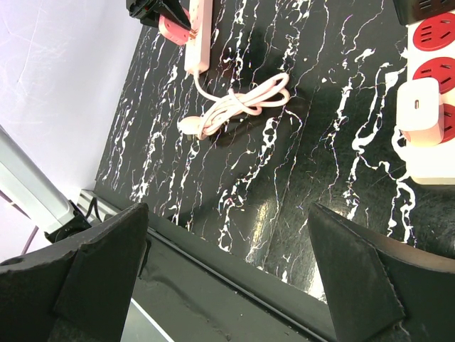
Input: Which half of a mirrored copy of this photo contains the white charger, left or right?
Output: left
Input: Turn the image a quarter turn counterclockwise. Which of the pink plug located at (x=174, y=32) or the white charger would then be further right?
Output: the white charger
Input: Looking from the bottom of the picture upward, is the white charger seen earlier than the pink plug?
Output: yes
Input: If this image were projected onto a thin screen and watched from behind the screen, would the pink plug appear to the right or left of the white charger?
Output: right
